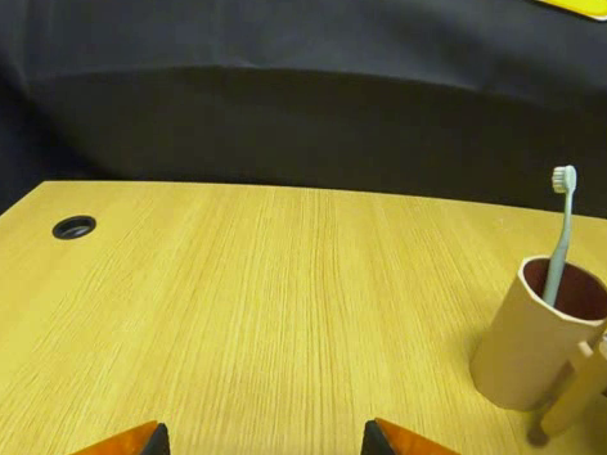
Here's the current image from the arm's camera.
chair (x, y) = not visible
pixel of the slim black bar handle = no slim black bar handle in this image
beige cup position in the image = (531, 343)
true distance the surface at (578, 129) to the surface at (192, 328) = 563 mm
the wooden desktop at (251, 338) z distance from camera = 301 mm
